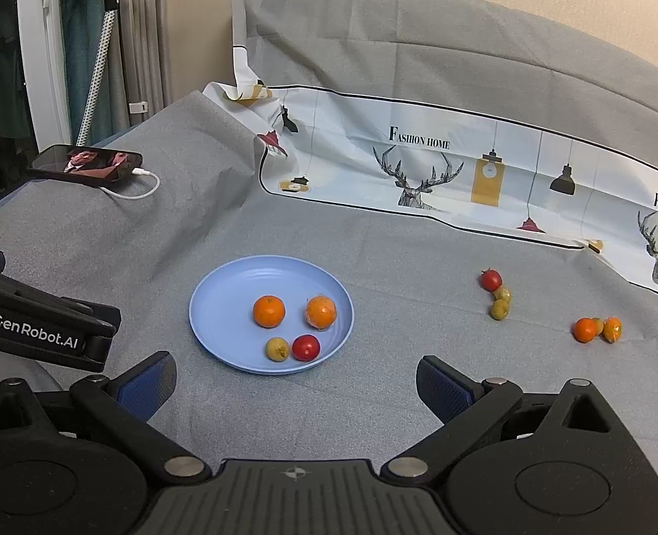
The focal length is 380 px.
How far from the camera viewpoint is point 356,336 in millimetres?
458

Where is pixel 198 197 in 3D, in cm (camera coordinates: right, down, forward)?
(-18.6, -10.1, 51.8)

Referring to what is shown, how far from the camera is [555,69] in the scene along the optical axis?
57.2cm

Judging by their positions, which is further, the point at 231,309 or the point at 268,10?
the point at 268,10

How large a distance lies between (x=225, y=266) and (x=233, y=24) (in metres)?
0.511

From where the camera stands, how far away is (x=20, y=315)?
4.33 inches

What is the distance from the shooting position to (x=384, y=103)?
2.308ft

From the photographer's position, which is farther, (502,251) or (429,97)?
(429,97)

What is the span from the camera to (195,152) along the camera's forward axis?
52.9 centimetres

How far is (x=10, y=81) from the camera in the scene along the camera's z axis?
1.063m

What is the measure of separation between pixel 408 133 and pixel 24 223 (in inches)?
26.45

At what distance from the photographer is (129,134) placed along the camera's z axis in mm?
480

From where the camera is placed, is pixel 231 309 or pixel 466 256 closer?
pixel 231 309

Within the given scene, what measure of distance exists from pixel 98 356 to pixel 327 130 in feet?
2.287

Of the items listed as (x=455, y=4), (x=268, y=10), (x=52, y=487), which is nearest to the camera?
(x=52, y=487)

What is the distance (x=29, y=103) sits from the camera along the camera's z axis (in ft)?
2.604

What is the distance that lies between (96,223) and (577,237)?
2.682ft

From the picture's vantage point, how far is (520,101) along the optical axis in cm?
62.3

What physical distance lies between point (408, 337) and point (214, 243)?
1.035 ft

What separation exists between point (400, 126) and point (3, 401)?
757mm

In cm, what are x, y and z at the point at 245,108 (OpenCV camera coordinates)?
(-15.3, -29.9, 65.9)

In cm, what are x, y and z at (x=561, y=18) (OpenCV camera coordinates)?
(55.5, -56.8, 61.4)

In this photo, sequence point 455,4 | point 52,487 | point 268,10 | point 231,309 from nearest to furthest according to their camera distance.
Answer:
point 52,487 < point 231,309 < point 455,4 < point 268,10
